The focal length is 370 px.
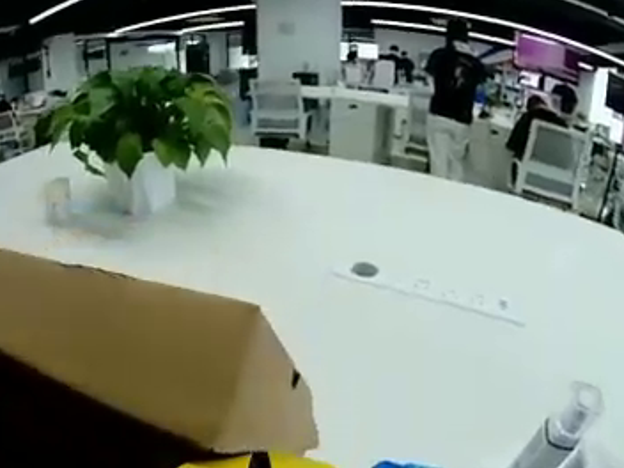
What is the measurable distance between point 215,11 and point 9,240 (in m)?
6.072

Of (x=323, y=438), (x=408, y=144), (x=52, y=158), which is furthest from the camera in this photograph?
(x=408, y=144)

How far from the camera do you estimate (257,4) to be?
500.3 cm

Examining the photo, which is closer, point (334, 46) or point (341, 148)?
point (341, 148)

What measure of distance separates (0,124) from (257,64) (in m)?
3.946

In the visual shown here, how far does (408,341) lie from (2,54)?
268.81 inches

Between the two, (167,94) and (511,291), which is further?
(167,94)

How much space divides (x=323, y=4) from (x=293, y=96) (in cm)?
290.2

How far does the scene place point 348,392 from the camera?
1.106 ft

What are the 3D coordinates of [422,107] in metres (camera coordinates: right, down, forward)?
(0.928, -1.046, 2.885)

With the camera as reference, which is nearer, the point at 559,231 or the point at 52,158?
the point at 559,231

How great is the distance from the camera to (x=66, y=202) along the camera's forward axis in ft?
2.157

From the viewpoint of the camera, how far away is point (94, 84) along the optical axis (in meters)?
0.535

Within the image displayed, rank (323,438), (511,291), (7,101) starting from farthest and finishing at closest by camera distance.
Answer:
(7,101)
(511,291)
(323,438)

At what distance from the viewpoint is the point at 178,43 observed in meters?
5.469

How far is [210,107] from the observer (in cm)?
65.6

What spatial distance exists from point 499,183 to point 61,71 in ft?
21.054

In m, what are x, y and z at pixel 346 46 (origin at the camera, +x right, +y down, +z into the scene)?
(0.679, -3.206, 5.873)

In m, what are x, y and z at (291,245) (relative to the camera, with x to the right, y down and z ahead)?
(-0.032, 0.019, 0.601)

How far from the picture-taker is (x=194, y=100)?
0.621 metres

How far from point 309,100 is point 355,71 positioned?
209.5 centimetres

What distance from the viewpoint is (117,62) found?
5334 mm

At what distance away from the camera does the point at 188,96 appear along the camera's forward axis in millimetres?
634
